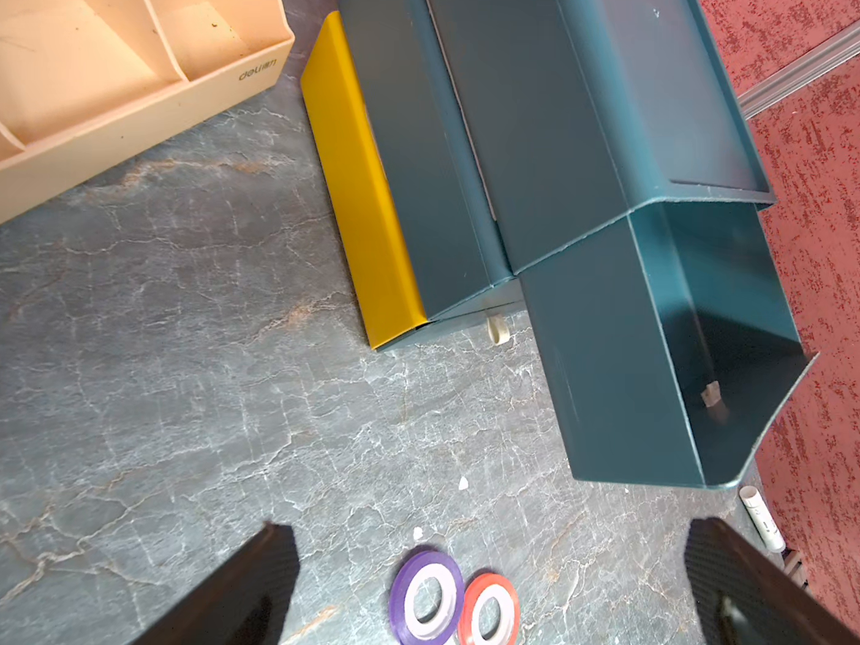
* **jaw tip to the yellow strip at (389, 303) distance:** 188 mm
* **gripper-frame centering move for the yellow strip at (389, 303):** 65 mm left, 29 mm down
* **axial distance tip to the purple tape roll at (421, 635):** 85 mm
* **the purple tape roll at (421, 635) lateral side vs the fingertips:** left
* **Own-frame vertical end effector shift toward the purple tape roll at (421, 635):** down
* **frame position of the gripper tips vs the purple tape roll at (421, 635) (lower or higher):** higher
